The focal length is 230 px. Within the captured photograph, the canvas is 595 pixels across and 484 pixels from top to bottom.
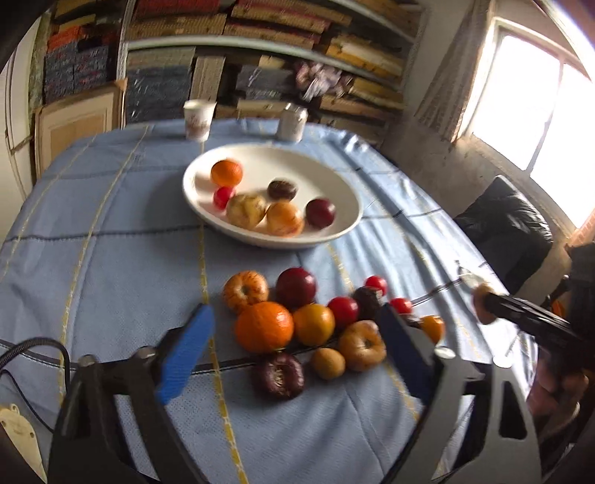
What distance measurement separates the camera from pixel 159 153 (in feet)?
1.212

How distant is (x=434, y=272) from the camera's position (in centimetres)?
30.2

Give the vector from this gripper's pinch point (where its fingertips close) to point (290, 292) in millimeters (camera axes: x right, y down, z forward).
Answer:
(-3, 7, 68)

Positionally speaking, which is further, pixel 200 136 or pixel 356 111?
pixel 356 111

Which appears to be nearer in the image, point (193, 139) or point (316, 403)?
point (316, 403)

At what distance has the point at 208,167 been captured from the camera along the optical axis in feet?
1.051

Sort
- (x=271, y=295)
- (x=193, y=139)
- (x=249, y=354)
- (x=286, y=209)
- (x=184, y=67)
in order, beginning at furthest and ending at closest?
(x=184, y=67) → (x=193, y=139) → (x=286, y=209) → (x=271, y=295) → (x=249, y=354)

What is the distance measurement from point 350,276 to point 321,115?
134.0 centimetres

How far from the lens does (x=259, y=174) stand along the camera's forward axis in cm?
36.9

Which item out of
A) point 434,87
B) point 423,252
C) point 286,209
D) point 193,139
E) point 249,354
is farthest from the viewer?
point 434,87

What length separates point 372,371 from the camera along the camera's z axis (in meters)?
0.180

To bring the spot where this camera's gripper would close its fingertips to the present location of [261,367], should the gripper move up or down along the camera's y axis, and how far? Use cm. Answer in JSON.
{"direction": "down", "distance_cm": 5.5}

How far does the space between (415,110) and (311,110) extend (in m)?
0.804

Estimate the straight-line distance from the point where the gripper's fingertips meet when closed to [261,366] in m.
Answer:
0.064

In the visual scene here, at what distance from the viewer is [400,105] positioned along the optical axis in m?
1.369

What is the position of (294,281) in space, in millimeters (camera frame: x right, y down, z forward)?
(0, 31, 200)

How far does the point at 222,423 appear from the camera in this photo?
4.94 inches

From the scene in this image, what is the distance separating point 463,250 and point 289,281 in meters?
0.389

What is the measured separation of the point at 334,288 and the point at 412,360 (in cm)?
17.6

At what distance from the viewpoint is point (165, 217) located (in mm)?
257

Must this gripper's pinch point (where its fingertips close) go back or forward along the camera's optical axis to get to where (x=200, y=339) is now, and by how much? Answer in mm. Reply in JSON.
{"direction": "back", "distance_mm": 46}

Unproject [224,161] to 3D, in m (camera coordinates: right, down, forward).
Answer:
(-0.096, -0.114, 0.287)

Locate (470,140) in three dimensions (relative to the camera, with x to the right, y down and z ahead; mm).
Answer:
(1190, -709, 1088)

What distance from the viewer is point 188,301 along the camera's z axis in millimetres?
193

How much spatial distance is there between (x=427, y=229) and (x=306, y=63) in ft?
4.359

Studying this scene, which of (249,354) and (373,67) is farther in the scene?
(373,67)

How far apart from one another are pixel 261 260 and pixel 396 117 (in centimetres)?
178.5
